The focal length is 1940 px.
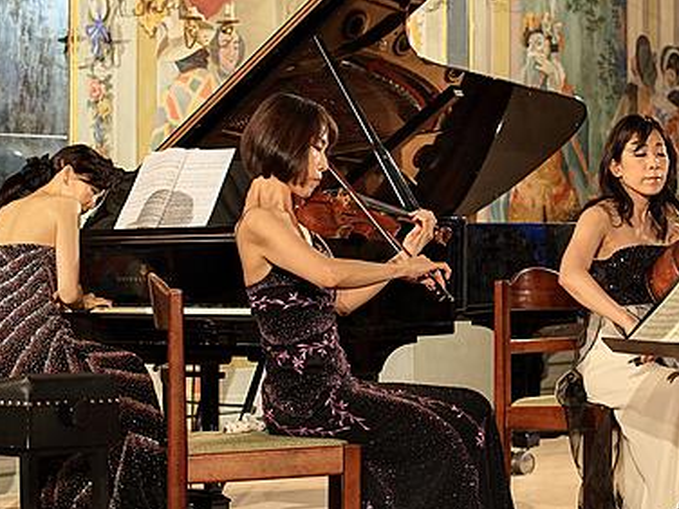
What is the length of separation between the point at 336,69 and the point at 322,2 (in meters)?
0.37

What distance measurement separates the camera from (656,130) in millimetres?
5512

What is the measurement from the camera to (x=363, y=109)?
6.50 m

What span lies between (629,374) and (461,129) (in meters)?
1.70

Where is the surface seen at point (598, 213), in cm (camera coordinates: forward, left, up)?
(559, -75, 12)

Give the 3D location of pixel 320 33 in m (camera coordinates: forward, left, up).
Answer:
(6.09, 0.06, 0.70)

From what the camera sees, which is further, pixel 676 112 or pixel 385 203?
pixel 676 112

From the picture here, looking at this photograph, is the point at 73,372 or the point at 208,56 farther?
the point at 208,56

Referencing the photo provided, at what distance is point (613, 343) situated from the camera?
4600 millimetres

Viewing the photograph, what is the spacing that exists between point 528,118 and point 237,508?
173cm

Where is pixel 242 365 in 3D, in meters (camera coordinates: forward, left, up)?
(8.62, 0.43, -0.49)

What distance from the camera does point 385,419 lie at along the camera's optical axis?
461cm

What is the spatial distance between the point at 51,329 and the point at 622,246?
1773 mm

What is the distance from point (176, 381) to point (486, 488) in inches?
32.4

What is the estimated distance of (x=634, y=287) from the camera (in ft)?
18.3

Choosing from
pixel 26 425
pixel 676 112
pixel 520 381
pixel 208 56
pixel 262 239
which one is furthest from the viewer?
pixel 676 112

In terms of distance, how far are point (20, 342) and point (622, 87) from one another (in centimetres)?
517

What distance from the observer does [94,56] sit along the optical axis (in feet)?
26.3

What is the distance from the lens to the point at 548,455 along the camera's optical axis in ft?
28.0

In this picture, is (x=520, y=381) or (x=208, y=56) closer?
(x=520, y=381)

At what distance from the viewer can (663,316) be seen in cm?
450

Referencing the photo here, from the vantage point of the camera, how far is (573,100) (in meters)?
7.07

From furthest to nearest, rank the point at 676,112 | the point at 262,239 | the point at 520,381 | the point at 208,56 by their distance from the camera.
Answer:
the point at 676,112
the point at 208,56
the point at 520,381
the point at 262,239
